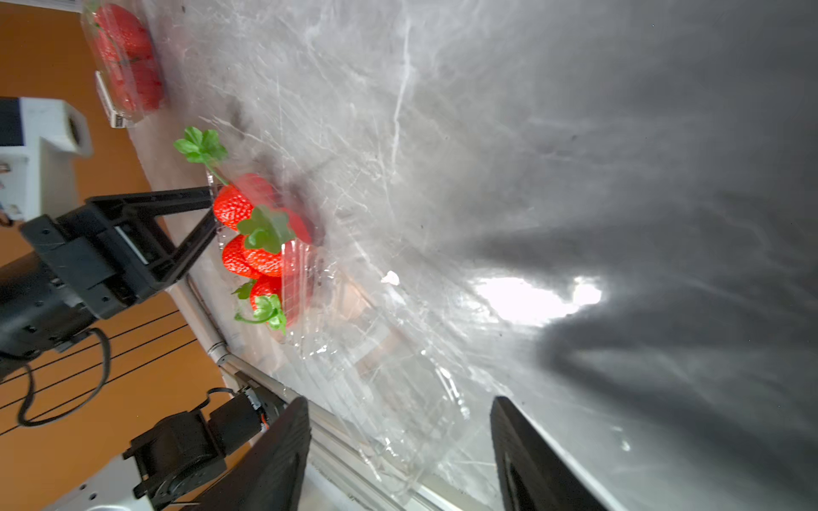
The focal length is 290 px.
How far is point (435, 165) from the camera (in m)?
0.11
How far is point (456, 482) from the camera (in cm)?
16.3
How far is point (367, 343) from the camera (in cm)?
18.3
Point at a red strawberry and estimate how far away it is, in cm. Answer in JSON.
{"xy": [234, 261], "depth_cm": 20.9}
